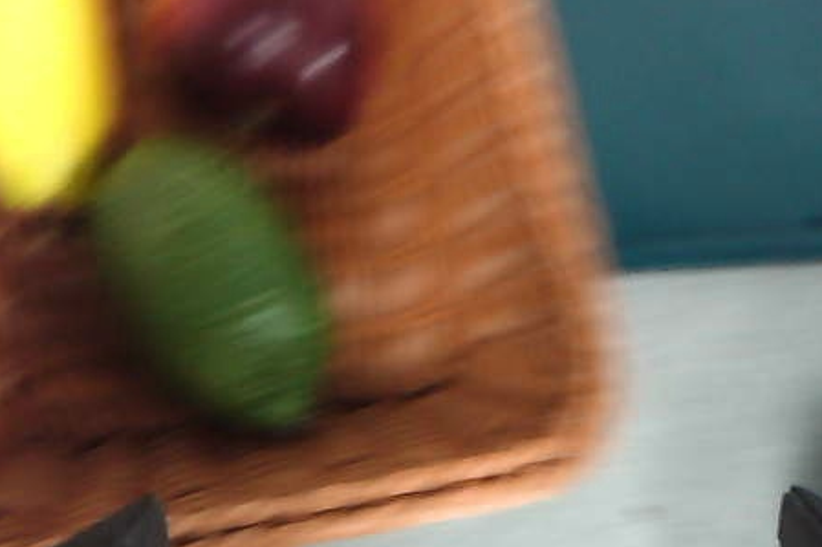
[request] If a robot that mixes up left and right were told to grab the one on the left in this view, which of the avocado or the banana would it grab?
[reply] the avocado
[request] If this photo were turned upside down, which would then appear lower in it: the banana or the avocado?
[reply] the banana
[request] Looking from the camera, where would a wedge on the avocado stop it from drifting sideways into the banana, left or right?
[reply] left
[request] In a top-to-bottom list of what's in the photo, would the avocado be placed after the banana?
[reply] yes
